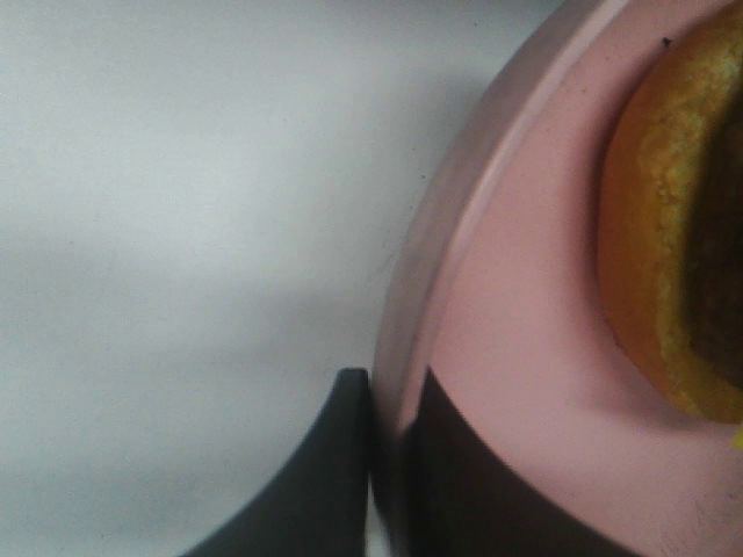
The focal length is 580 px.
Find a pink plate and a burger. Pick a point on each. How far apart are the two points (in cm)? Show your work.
Pink plate: pixel (523, 290), depth ≈ 12.6 cm
Burger: pixel (673, 231), depth ≈ 11.8 cm
Gap across the image ≈ 3.1 cm
Depth gap = 12.6 - 11.8 = 0.8 cm
Straight-line distance = √(gap across the image² + depth gap²) = √(3.1² + 0.8²) = 3.2 cm
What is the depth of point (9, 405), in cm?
17.1
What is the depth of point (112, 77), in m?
0.170
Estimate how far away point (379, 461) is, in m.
0.096
